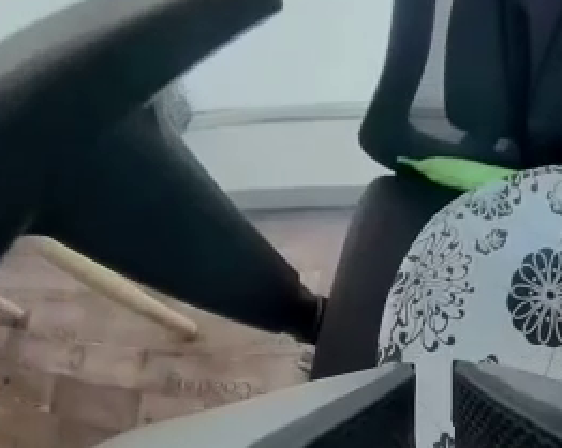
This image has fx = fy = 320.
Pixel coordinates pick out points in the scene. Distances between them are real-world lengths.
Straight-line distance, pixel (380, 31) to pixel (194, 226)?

Just about 87.1 cm.

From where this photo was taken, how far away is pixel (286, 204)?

The depth is 96.2 cm.

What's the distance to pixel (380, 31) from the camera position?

Close to 78.6 cm.

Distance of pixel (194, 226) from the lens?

Close to 15.9 cm.

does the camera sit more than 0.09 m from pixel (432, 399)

Yes.

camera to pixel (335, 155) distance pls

Looks like 93.9 cm.

